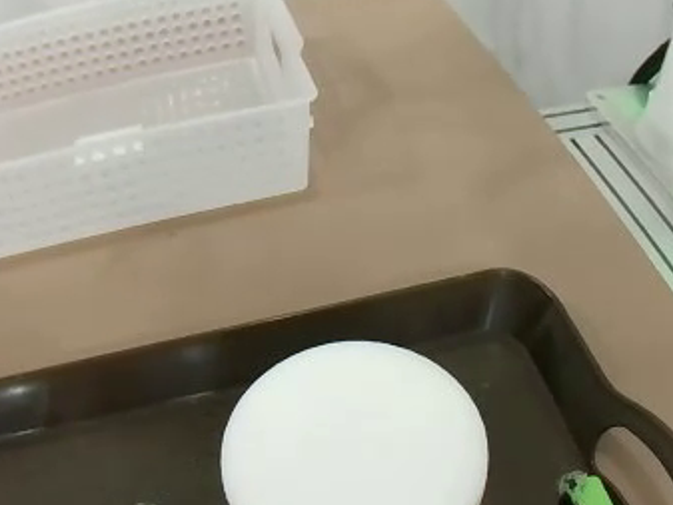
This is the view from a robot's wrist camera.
Depth reading at the spot at 306,314? Use inches.
Answer:
13.6 inches.
Guess how far the spot at 54,496 is from the lens. Use inches.
Answer:
12.0 inches.
Determine the distance from the spot at 6,8 to the spot at 54,496. Use inches.
Answer:
38.9 inches.
Give me the direct distance from the spot at 38,398 to the spot at 64,180. Use inches.
Answer:
5.2 inches.
Which of the spot at 6,8 and the spot at 188,270 is at the front, depth-wise?
Answer:
The spot at 188,270.
distance from camera to the spot at 64,180? Use inches.
Answer:
15.5 inches.
Give me the range from the camera to the spot at 38,398. Use inches.
Answer:
12.8 inches.
Please report the distance between the lens and the spot at 124,480. Use inches.
Answer:
12.3 inches.
